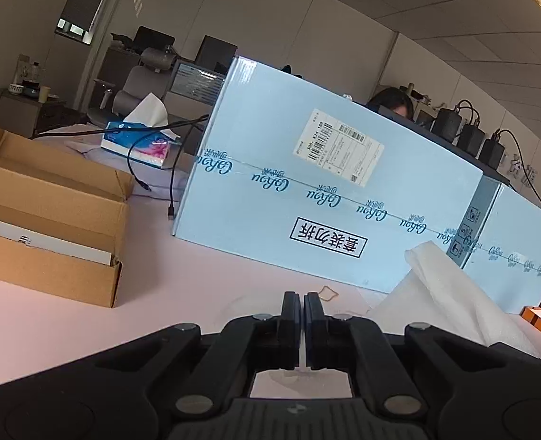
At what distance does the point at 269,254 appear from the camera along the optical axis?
56.2cm

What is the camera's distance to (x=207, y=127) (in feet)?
1.580

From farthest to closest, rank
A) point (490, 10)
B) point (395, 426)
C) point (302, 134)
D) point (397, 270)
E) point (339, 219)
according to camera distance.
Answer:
point (490, 10)
point (397, 270)
point (339, 219)
point (302, 134)
point (395, 426)

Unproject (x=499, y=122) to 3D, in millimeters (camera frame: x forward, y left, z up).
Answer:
(4714, -3645, 1573)

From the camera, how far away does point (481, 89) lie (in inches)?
175.41

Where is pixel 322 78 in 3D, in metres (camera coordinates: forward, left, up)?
(4.138, -0.618, 1.746)

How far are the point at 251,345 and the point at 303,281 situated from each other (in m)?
0.465

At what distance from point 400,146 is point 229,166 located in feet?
0.879

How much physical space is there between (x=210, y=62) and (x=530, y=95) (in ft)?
13.516

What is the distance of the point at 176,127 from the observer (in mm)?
673

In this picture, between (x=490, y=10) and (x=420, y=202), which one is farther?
(x=490, y=10)

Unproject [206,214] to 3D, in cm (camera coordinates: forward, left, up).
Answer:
(52.3, 9.5, 0.8)

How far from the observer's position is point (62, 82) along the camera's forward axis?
299.8 centimetres

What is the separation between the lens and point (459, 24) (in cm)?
298.0

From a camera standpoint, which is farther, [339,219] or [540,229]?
[540,229]

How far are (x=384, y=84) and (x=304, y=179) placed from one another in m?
4.347

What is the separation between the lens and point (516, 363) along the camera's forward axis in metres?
0.063

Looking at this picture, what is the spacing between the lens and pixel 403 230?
0.587 metres

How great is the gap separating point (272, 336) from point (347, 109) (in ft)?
1.505

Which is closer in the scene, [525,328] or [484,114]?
[525,328]

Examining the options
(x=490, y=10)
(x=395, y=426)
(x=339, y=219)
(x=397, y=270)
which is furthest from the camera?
(x=490, y=10)

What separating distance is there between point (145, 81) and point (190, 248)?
10.367 ft

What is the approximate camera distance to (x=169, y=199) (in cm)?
66.2
